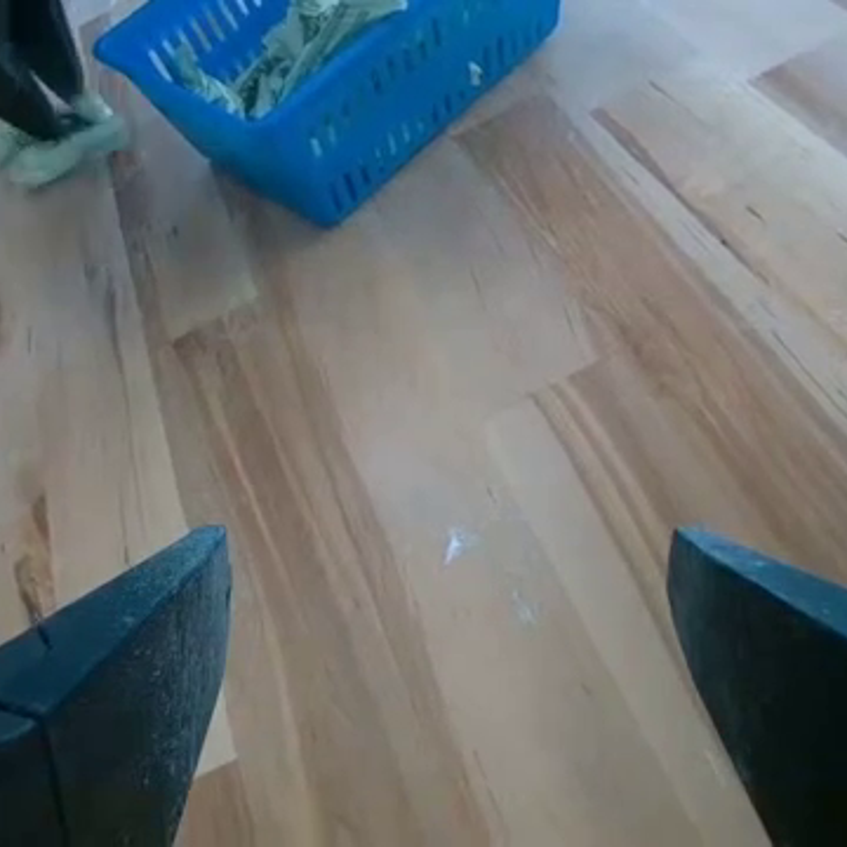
what correction lines the end effector up with the bin at (295, 50)? horizontal and vertical
Round it. Say it as you would aloud. Left: five centimetres, then up: nine centimetres
Would the bin at (295, 50) remain out ahead of the end effector after it moves 53 centimetres forward? Answer yes or no. No
